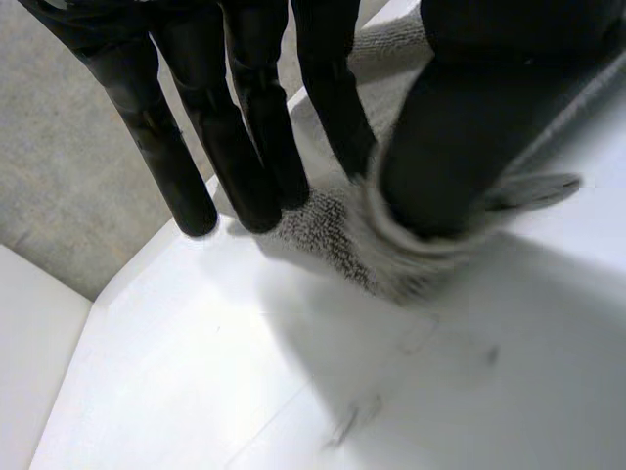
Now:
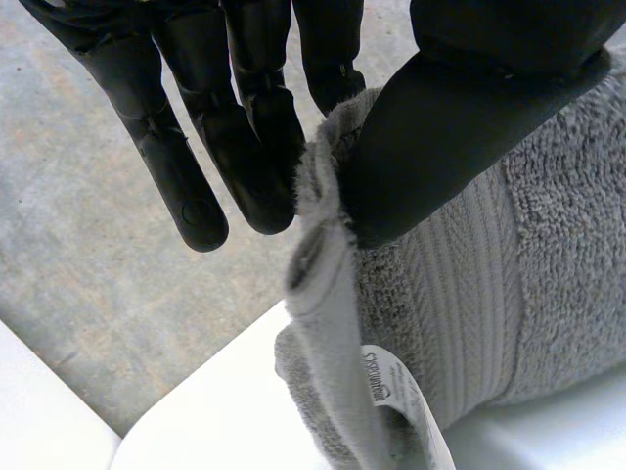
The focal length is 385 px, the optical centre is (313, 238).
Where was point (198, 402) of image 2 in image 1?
[152, 257]
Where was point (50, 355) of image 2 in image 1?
[5, 237]
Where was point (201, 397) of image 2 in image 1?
[155, 252]
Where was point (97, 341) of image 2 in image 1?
[47, 219]
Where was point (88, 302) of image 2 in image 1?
[28, 182]
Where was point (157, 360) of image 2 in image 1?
[112, 232]
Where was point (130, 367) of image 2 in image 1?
[87, 241]
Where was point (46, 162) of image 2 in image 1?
out of view
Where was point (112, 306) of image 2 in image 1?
[55, 185]
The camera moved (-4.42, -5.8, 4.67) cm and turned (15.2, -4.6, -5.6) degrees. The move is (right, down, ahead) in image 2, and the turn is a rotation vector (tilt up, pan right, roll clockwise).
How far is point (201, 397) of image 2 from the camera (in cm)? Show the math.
Same point in image 1: (155, 252)
Lens distortion: small
With the camera's turn undone = (155, 252) rotated by (-15.2, 4.6, 5.6) degrees = (179, 341)
Shift in y = 341 - 397 = -56 px
Pixels from centre = 341 - 238 = 103 px
Depth = (focal length × move down - pixels from centre × move ahead) / shift = (385 × (-5.8) - 103 × 4.67) / (-56) = (-2233 - 481.01) / (-56) = -2714.01 / (-56) = 48.5 cm
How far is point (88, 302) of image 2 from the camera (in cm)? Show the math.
Same point in image 1: (28, 182)
Lens distortion: small
With the camera's turn undone = (28, 182) rotated by (-15.2, 4.6, 5.6) degrees = (78, 260)
Shift in y = 260 - 302 = -42 px
Pixels from centre = 260 - 238 = 22 px
Depth = (focal length × move down - pixels from centre × move ahead) / shift = (385 × (-5.8) - 22 × 4.67) / (-42) = (-2233 - 102.74) / (-42) = -2335.74 / (-42) = 55.6 cm
